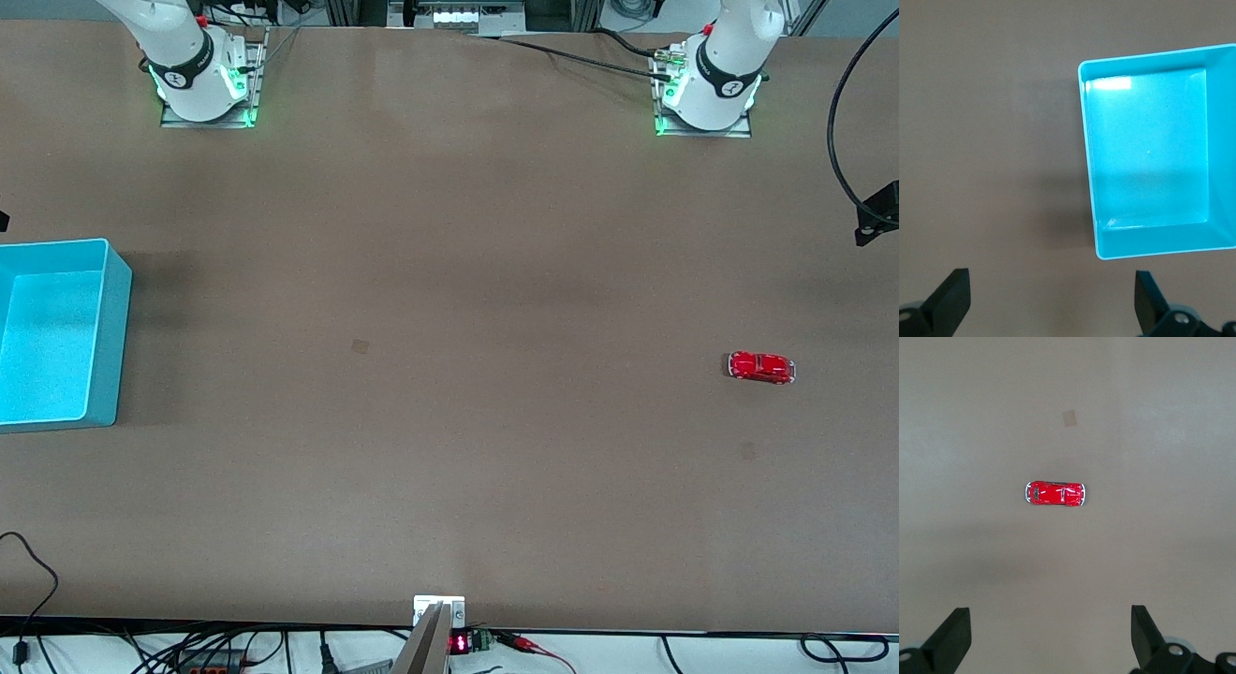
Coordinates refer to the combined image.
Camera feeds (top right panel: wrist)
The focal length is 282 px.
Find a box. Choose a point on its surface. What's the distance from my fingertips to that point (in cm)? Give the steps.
Where the fingertips would meet: at (1055, 278), depth ≈ 16.4 cm
Box: at (1224, 145), depth ≈ 47.1 cm
Ahead = object depth - fingertip depth = 47.1 - 16.4 = 30.7 cm
Right of the fingertips ≈ 26.6 cm
Down from the fingertips ≈ -11.0 cm
Distance = √(ahead² + right² + down²) = √(30.7² + 26.6² + (-11.0)²) = 42.1 cm
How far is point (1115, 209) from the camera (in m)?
0.55
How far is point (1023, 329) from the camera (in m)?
0.61
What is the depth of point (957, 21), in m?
0.51
